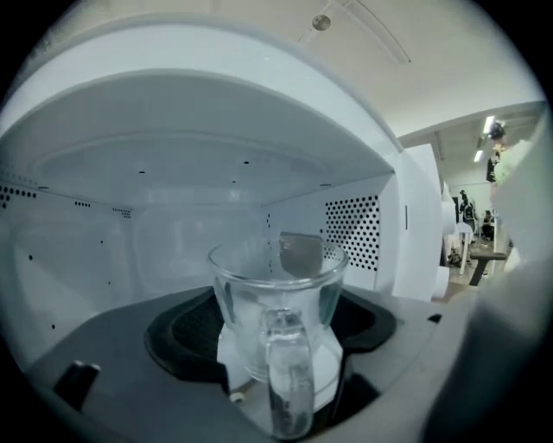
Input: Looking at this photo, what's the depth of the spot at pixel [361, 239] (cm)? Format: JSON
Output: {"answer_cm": 10.9}
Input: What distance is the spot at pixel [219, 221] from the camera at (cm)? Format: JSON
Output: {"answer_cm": 26.5}
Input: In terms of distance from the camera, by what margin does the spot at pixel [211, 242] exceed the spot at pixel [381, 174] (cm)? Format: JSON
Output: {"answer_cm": 17.8}
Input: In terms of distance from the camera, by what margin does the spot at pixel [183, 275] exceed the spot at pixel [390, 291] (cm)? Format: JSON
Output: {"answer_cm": 14.9}
